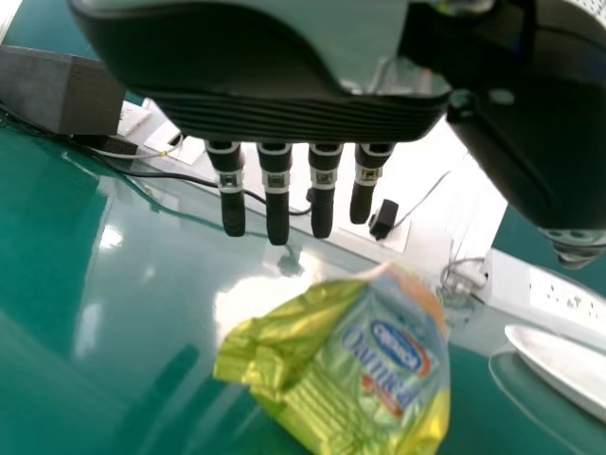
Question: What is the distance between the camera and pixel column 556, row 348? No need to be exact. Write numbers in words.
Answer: thirty-two centimetres

